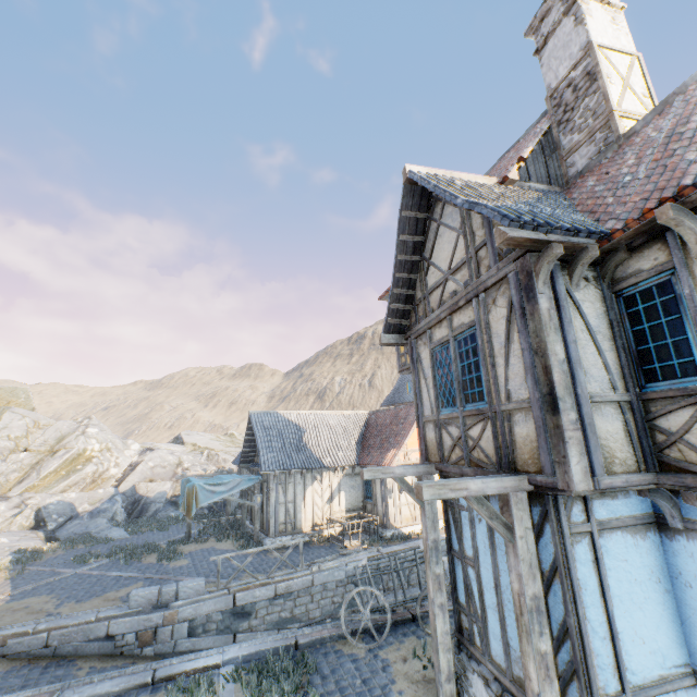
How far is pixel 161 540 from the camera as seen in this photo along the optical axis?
722 inches

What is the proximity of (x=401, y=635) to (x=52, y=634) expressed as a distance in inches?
372

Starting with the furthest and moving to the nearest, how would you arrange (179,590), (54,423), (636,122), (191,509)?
1. (54,423)
2. (191,509)
3. (179,590)
4. (636,122)

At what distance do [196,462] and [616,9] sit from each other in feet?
115

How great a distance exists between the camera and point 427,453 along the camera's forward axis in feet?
24.4

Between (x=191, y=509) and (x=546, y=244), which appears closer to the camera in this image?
(x=546, y=244)

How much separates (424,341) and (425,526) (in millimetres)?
3727

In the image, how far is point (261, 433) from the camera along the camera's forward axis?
60.2 ft

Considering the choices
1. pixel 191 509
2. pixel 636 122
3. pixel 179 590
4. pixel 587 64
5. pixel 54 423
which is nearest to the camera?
pixel 636 122

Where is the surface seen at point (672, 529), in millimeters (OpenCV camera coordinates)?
(4209, 2356, 4527)

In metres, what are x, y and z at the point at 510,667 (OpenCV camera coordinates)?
(2.40, 4.73, 5.17)

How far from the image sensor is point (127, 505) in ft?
80.7

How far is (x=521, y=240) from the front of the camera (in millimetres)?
4246

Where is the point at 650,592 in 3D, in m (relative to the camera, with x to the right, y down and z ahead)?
(3.85, 3.11, 4.44)

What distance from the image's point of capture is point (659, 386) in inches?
164

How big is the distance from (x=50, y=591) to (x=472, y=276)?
1720 cm

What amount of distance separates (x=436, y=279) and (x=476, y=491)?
170 inches

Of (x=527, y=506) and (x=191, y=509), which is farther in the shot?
(x=191, y=509)

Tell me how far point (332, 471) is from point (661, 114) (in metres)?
17.6

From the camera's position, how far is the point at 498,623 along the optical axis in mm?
5461

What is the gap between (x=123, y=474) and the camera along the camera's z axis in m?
27.0

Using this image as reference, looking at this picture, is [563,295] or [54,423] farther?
[54,423]

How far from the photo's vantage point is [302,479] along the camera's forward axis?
17.6 meters
